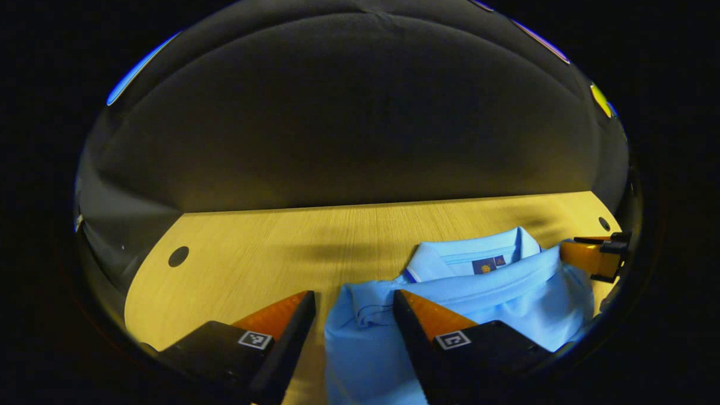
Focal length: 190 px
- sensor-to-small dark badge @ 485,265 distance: 0.16 m
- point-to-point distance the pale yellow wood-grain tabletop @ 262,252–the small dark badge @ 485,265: 0.26 m
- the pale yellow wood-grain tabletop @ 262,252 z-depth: 0.20 m
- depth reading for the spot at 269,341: 0.06 m
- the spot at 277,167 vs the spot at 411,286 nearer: the spot at 411,286
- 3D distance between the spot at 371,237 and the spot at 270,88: 0.21 m
